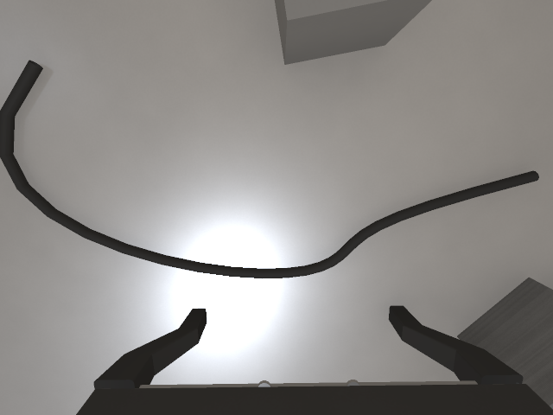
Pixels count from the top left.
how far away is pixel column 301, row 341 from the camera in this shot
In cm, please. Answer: 17.4 cm.
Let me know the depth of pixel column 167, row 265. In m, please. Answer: 0.158 m.
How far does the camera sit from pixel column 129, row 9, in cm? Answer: 13.4 cm.
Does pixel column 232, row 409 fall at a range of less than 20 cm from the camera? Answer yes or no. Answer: Yes.
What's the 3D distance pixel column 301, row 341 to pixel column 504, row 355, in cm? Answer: 10.8 cm.
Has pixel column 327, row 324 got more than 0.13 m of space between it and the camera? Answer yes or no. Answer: Yes.
